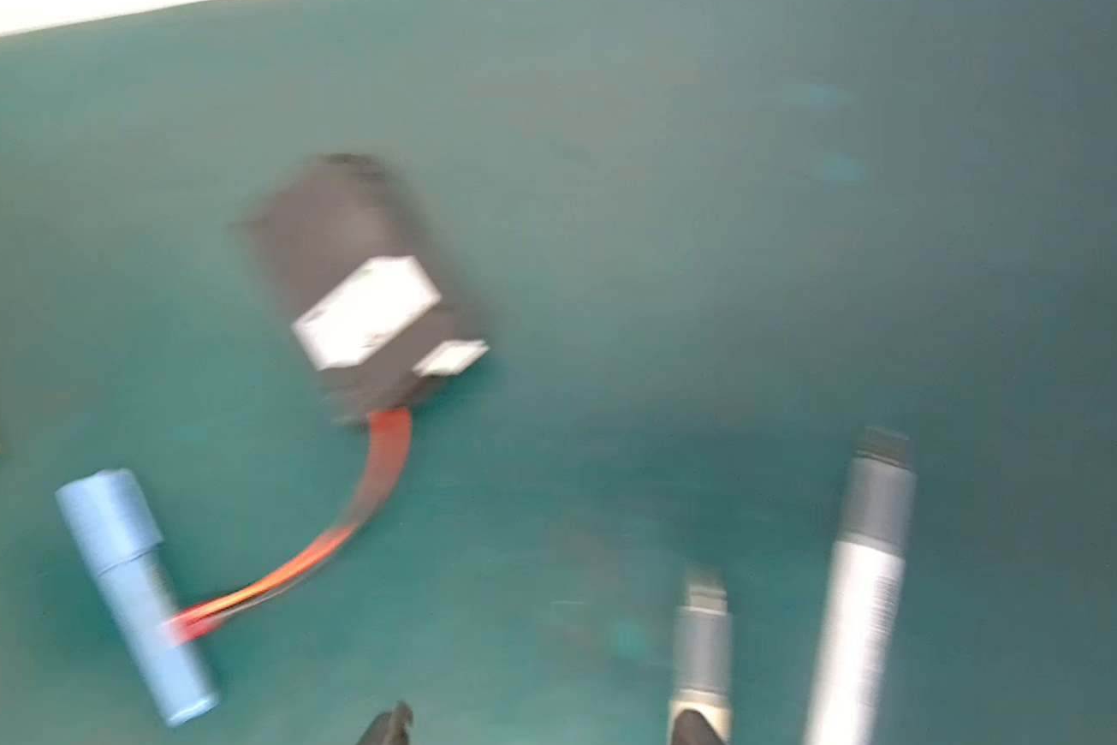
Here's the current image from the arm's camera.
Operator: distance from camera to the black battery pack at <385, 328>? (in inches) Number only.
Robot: 11
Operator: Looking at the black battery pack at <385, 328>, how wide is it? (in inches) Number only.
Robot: 3
